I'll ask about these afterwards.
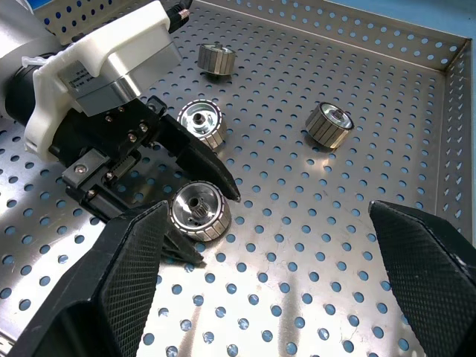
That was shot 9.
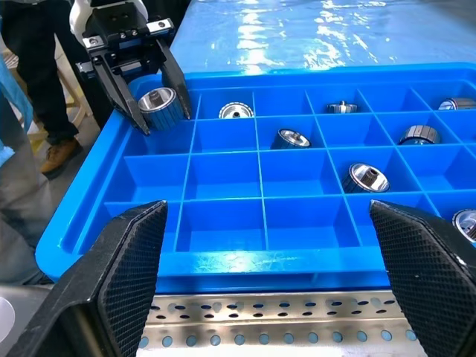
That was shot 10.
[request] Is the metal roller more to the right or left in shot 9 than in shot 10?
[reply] Right
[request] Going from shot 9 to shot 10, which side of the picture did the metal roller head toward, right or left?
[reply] Left
